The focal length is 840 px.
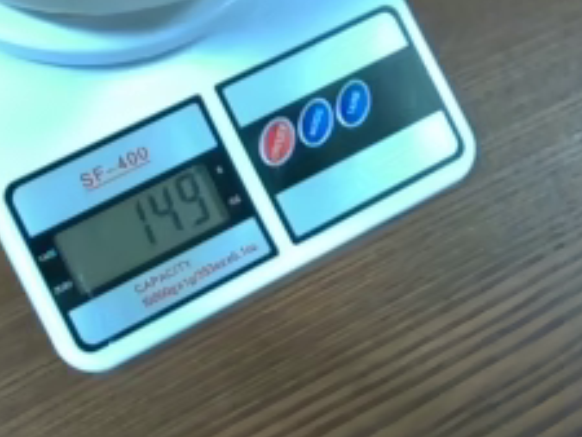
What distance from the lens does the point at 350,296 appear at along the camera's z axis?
0.929ft

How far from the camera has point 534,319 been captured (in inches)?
11.78

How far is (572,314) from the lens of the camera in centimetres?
30.4

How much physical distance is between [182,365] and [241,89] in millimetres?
89

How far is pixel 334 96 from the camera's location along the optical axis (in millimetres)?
273

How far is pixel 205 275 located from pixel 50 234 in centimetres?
4.8

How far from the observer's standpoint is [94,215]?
24.5 cm

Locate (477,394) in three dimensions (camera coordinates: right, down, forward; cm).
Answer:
(5.9, 5.7, 28.9)

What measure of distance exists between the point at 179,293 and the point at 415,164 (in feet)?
0.287

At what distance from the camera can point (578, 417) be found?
29.6 cm

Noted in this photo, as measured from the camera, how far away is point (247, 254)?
25.9 centimetres

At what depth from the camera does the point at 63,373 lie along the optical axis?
25.3 cm

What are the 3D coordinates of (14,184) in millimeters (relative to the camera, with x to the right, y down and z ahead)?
(-82, -10, 238)

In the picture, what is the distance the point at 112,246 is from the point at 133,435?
59 mm

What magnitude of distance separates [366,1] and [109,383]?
0.148 meters

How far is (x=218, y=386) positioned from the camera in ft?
0.871

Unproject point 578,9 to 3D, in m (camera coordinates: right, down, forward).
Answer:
(0.104, -0.078, 0.329)

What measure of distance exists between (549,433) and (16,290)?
0.589 ft
